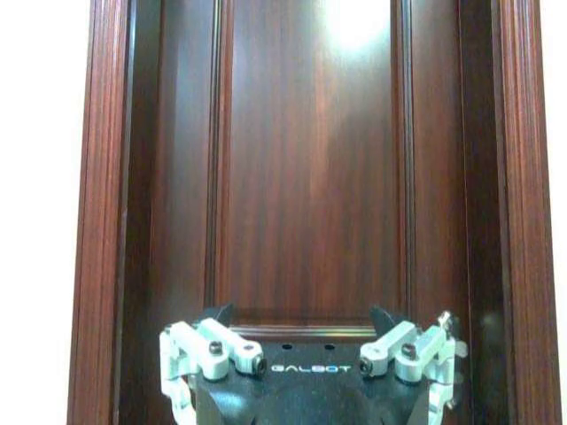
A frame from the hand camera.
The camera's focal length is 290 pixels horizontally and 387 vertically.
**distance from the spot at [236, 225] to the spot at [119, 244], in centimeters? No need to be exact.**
22 centimeters.

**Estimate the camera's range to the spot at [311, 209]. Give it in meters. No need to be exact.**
0.61 meters.

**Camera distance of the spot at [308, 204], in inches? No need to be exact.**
24 inches.

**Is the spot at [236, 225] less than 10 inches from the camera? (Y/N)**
N.

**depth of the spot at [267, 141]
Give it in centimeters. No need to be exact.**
62 centimeters.

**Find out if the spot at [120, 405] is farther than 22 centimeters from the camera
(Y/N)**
Y.

